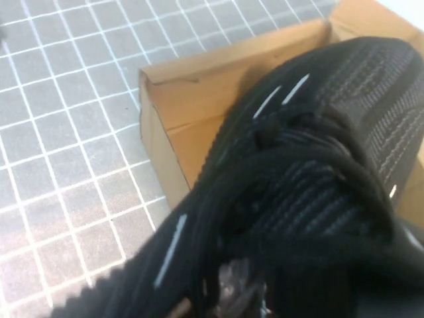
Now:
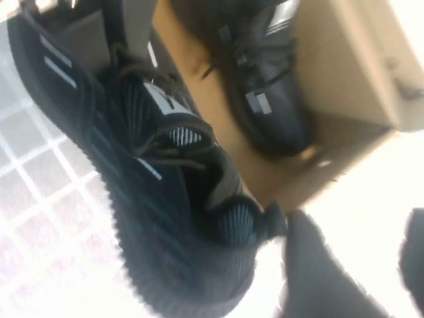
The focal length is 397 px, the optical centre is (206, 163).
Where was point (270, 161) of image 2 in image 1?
out of view
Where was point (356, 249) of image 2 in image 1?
out of view
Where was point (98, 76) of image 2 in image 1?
moved
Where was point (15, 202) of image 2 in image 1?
out of view
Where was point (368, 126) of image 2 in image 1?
out of view
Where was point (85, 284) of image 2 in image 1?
out of view
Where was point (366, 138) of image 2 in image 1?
out of view
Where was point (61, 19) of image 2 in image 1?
moved
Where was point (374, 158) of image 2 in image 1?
out of view
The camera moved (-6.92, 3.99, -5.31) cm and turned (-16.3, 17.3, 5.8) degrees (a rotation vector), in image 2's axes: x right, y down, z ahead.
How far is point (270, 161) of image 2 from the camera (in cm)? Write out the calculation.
Same point in image 1: out of view, so can't triangulate
Estimated depth ≈ 51.0 cm
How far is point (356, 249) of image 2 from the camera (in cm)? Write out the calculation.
Same point in image 1: out of view, so can't triangulate
Estimated depth ≈ 54.7 cm
